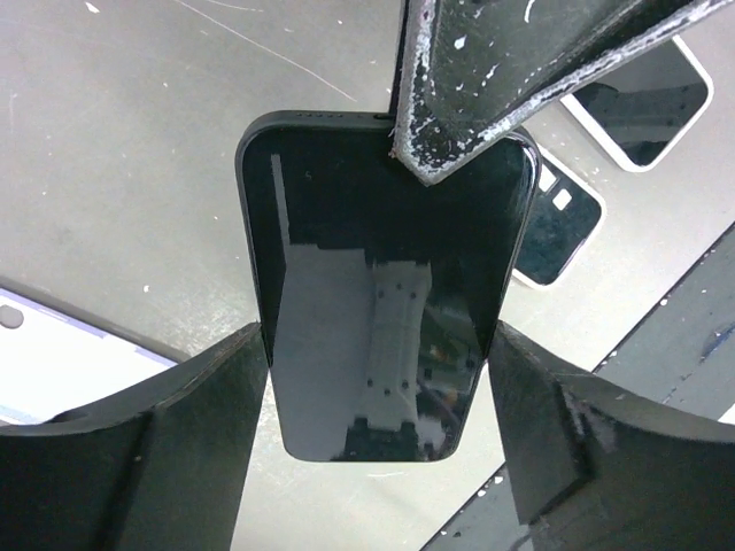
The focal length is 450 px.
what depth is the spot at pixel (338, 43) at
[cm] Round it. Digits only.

27

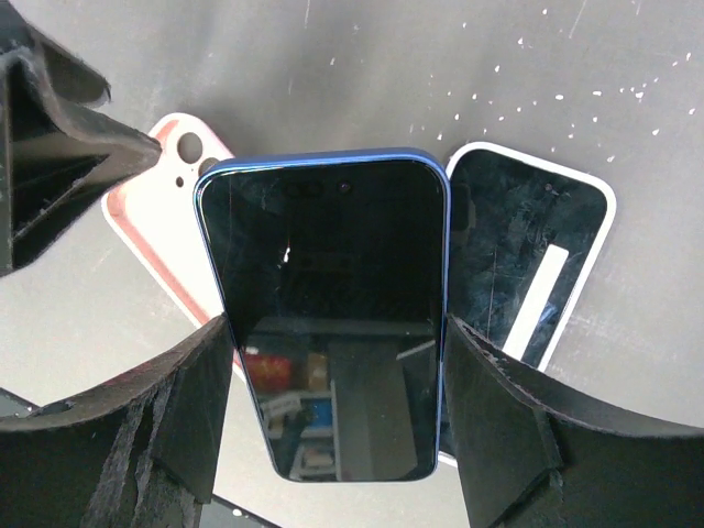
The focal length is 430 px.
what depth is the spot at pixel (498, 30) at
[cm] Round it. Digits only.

19

